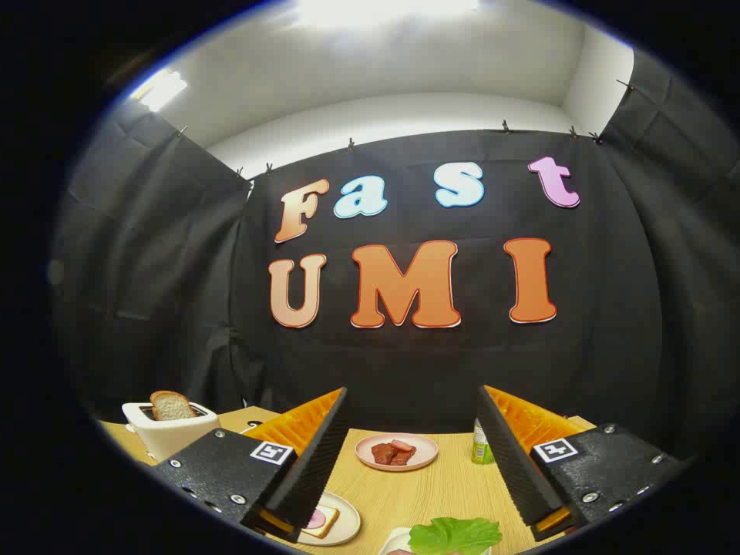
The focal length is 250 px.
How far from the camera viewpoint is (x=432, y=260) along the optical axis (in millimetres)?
832

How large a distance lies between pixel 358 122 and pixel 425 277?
1478 mm

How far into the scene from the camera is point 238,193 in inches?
55.78

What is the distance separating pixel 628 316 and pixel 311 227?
1367 millimetres

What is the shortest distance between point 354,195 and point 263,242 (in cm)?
55.0

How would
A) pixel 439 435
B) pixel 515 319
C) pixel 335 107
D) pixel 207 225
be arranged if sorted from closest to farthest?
1. pixel 439 435
2. pixel 515 319
3. pixel 207 225
4. pixel 335 107

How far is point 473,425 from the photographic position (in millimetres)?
618

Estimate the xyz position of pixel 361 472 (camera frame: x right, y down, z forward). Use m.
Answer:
(-0.046, 0.473, 0.384)

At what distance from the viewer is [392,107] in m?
1.467

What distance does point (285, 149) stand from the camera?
1.651 meters

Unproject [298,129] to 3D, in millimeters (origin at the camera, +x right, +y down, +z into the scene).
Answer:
(-670, -1419, 1730)

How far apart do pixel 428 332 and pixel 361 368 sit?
0.274 meters

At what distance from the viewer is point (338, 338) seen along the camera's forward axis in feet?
2.920

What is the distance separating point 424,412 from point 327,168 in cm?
136.3

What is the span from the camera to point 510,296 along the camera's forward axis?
71.0cm

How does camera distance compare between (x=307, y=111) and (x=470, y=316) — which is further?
(x=307, y=111)

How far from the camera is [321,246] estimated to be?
1.053m

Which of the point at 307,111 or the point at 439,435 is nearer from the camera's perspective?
the point at 439,435

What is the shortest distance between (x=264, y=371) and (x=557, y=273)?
4.298ft

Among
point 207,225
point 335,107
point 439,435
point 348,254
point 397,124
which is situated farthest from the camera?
point 335,107

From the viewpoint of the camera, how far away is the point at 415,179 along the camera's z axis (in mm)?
1003

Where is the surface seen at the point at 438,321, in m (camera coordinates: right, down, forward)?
(0.215, 0.161, 0.765)
